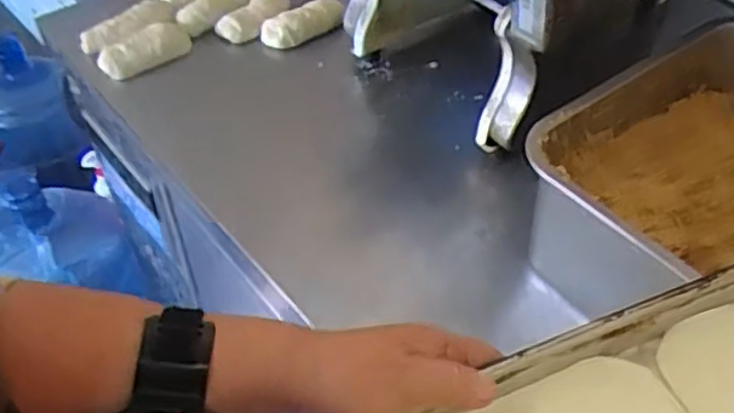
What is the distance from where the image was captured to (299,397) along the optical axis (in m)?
0.380

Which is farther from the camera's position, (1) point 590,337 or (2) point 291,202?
(2) point 291,202

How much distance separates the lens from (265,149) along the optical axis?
3.086ft

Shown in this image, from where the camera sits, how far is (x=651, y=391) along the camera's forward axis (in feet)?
1.349

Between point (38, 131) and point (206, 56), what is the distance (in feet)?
2.484

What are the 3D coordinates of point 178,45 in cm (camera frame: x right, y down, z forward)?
(-23.4, -20.0, 93.8)

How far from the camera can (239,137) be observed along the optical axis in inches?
37.15

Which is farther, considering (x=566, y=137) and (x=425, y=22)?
(x=425, y=22)

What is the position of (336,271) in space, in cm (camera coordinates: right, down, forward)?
(-3.6, 7.8, 87.1)

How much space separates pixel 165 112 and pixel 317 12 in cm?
23.0

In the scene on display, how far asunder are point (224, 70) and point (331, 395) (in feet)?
2.210

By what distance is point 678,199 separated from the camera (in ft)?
2.197

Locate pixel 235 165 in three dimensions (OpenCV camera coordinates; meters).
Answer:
(-0.166, -0.052, 0.942)

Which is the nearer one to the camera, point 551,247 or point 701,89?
point 551,247

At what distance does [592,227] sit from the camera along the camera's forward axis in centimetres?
66.7

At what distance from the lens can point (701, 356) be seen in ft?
1.402

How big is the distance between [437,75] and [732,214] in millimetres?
383

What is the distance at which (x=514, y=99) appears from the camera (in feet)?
2.490

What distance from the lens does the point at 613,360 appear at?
422mm

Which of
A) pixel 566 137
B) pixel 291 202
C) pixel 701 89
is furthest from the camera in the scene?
pixel 291 202

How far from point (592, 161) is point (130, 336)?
474 mm

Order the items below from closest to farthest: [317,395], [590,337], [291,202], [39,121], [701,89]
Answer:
[317,395]
[590,337]
[701,89]
[291,202]
[39,121]
